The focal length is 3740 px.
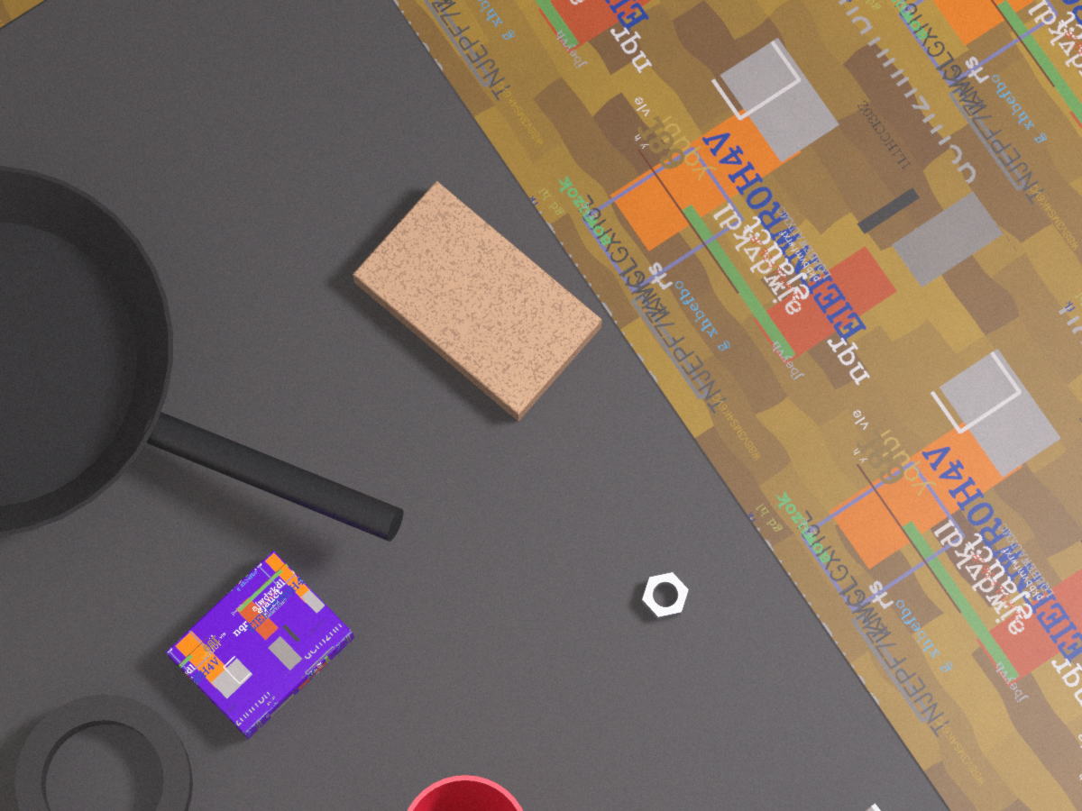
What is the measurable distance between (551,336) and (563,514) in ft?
0.372

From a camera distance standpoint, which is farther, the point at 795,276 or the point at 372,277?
the point at 795,276

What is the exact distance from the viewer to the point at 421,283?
7.827 ft

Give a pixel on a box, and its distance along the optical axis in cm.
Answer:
(260, 644), 233.8 cm

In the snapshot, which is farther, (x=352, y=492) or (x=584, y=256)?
(x=584, y=256)

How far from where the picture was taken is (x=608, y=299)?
3054 mm

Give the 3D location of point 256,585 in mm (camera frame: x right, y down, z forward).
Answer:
(-178, 113, 2345)

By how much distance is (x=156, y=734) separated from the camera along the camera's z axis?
91.67 inches

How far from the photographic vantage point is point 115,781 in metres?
2.346

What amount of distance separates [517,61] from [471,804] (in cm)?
93.8

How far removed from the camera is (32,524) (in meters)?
2.333

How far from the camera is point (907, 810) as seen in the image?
2348mm

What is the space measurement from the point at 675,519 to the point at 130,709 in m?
0.365

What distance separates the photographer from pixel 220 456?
7.656 feet

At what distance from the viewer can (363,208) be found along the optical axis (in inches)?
95.29

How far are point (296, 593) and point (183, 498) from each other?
4.00 inches

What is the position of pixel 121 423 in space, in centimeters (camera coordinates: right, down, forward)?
(-26.8, 1.2, 238.7)
